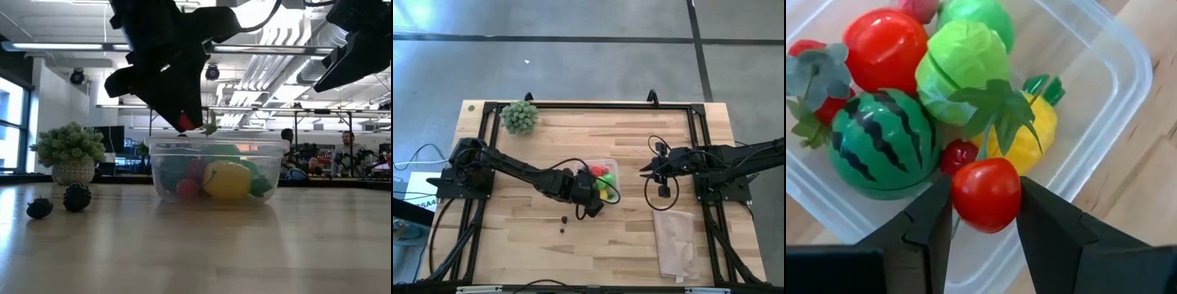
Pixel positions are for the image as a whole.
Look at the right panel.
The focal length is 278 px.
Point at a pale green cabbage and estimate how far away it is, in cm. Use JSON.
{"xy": [961, 70], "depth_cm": 12.8}
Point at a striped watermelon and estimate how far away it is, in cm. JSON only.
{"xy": [880, 140], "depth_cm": 13.0}
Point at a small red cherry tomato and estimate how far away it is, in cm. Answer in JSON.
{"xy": [986, 192], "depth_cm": 8.9}
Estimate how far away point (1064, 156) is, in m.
0.205
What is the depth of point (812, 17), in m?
0.200
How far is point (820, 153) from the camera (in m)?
0.188
